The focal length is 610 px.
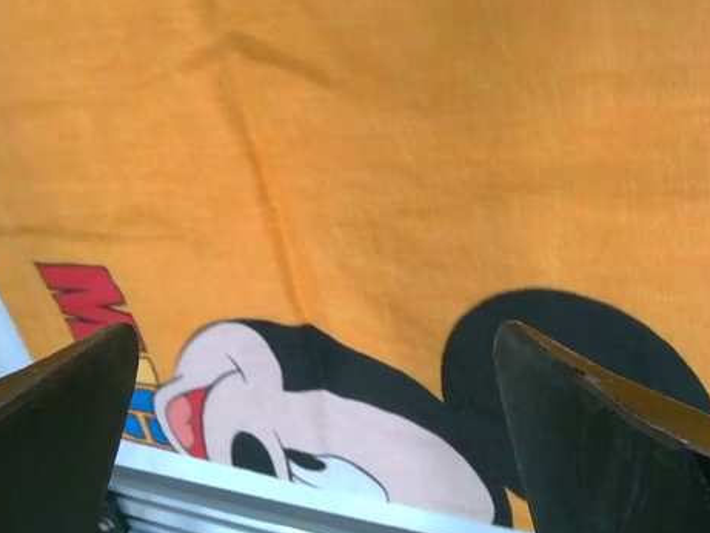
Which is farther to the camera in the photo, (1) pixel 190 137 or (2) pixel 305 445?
(2) pixel 305 445

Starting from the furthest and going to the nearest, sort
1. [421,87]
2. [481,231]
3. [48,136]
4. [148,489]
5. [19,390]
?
1. [148,489]
2. [48,136]
3. [481,231]
4. [421,87]
5. [19,390]

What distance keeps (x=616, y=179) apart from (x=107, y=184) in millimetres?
285

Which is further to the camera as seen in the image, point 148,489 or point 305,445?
point 148,489

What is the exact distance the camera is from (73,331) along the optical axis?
0.46 metres

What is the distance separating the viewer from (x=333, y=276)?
333mm

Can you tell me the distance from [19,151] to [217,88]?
172 mm

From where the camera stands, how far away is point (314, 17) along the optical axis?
0.26 m

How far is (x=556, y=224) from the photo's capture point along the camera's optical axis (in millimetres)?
272

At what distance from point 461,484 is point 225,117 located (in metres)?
0.26

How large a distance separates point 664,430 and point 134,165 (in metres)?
0.33

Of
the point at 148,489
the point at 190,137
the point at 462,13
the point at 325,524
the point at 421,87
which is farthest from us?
the point at 148,489

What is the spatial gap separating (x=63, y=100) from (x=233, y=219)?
125 mm

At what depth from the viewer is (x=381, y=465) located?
402 mm

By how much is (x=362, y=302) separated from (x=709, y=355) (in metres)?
0.17

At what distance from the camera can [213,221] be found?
34.7 centimetres

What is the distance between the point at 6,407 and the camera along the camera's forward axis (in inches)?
3.50

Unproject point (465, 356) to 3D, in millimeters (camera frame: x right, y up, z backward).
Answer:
(59, -48, -329)

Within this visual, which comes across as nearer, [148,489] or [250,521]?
[250,521]

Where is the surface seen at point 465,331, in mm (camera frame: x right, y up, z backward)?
(58, -34, -320)

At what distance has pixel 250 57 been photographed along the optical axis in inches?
11.20

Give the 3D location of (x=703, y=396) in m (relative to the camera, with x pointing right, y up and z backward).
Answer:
(0.162, -0.061, -0.288)

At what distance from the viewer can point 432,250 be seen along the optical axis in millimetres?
302
